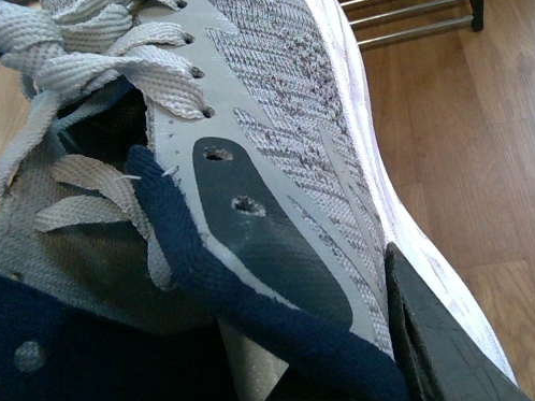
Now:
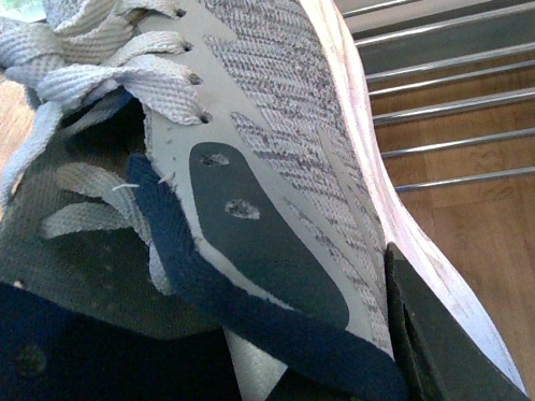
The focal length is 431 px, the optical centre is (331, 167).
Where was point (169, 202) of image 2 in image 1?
[173, 196]
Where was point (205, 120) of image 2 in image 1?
[208, 115]
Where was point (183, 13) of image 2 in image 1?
[184, 4]
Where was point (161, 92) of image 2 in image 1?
[164, 84]
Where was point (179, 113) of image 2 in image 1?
[182, 106]
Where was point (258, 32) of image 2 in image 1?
[260, 26]
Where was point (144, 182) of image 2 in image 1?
[147, 174]
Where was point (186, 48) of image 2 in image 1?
[187, 41]
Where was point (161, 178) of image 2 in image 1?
[165, 172]
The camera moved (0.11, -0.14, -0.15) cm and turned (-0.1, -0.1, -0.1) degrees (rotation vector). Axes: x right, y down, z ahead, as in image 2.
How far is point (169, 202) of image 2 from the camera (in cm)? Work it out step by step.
Match in image 1: (173, 196)
Lens distortion: small
With the camera's turn undone = (173, 196) rotated by (0.1, 0.1, 0.1) degrees = (174, 195)
Disparity in y = 195 − 202 = -7 px, too small to triangulate
Estimated depth ≈ 6.6 cm
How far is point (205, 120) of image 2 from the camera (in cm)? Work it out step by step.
Match in image 1: (208, 115)
Lens distortion: small
With the camera's turn undone = (208, 115) rotated by (0.1, 0.1, 0.1) degrees = (209, 114)
Disparity in y = 114 − 120 = -6 px, too small to triangulate
Estimated depth ≈ 8.1 cm
